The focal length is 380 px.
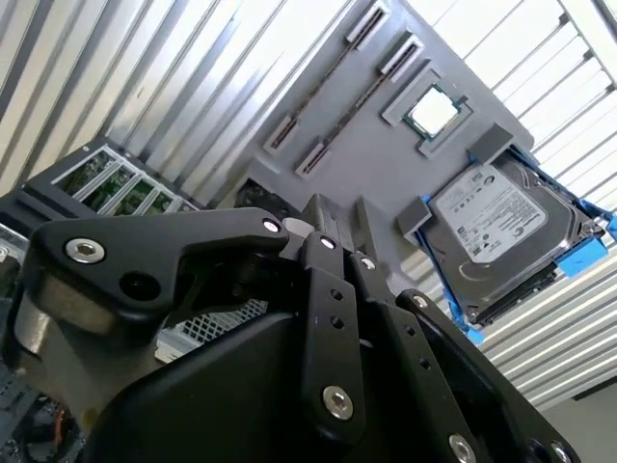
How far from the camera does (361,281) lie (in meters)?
0.11

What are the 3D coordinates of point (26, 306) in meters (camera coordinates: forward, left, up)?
(0.067, 0.050, -0.014)

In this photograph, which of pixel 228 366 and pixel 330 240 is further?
pixel 330 240

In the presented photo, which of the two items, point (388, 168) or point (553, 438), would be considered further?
point (388, 168)

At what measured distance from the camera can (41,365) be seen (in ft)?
0.23

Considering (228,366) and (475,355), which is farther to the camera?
(475,355)

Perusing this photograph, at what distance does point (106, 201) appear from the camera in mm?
304

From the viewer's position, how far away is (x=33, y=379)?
74 millimetres

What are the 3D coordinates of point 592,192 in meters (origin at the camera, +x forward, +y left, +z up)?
(0.383, -0.289, 0.039)

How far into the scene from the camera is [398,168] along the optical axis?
36.3 centimetres

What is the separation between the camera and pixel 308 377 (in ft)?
0.21

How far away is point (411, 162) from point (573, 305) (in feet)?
0.96

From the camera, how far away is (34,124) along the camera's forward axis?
1.149 ft

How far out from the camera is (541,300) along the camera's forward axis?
0.46 metres

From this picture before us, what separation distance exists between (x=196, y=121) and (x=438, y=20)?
22.3 centimetres

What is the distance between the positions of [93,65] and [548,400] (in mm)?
704

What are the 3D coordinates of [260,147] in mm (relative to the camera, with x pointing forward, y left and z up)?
(355, 43, 78)

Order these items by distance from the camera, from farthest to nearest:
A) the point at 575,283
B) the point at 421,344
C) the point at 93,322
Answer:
the point at 575,283, the point at 421,344, the point at 93,322

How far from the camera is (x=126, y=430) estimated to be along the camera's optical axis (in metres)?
0.05

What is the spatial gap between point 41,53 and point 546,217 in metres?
0.42

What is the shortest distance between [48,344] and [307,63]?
0.995 ft

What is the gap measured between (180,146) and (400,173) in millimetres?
211

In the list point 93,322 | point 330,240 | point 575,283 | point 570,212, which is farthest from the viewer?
point 575,283
